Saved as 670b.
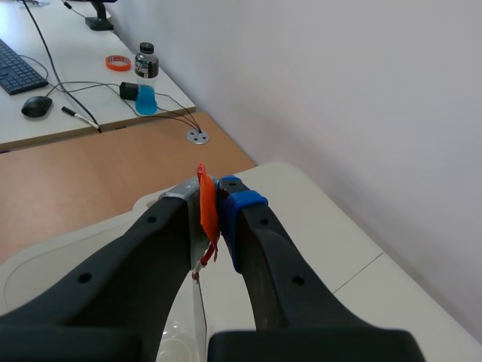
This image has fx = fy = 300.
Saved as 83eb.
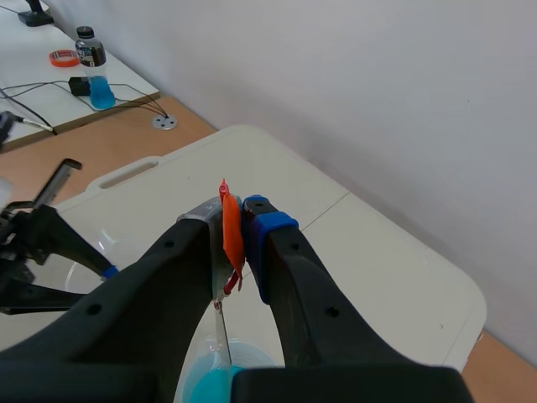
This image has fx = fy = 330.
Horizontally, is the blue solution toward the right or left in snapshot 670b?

Left.

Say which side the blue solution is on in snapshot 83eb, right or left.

Left.

